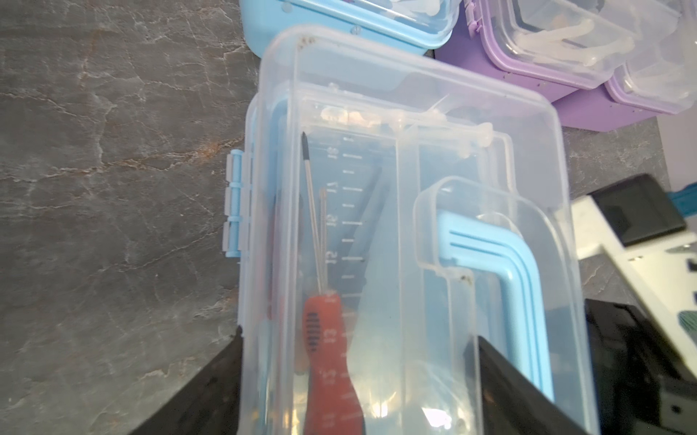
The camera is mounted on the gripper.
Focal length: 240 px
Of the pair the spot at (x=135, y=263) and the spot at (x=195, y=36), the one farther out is the spot at (x=195, y=36).
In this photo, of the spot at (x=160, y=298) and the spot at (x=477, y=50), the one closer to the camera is the spot at (x=160, y=298).
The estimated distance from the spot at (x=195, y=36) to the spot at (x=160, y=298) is 180 millimeters.
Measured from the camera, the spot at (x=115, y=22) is 169 millimeters away.
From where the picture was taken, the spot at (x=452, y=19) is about 172 millimeters away.
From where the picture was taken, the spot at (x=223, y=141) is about 182 millimeters away.
